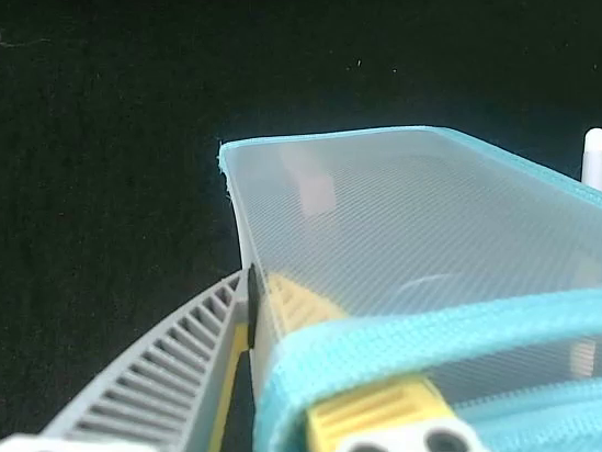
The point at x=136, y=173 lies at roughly 33 cm from the camera.
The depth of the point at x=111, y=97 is 34 cm.
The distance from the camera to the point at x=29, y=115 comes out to 34 cm.
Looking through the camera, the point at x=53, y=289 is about 31 cm away.
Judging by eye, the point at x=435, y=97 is 34 cm from the camera.
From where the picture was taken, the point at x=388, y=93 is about 34 cm away.
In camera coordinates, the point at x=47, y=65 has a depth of 35 cm.
